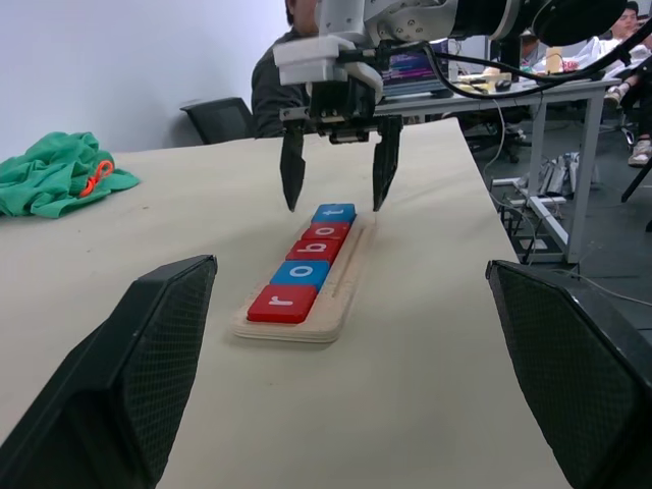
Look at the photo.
Operator: What's the depth of the point at (x=578, y=98) in this frame? Measure in millimeters. Return JSON.
Robot: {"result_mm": 1301}
Operator: The point at (x=58, y=163) or the point at (x=192, y=306), which one's closer? Return JSON.
Robot: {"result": "point at (x=192, y=306)"}
Operator: How far from the point at (x=477, y=16) is the point at (x=418, y=188)? Measure in millimeters. Return JSON.
Robot: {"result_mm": 147}
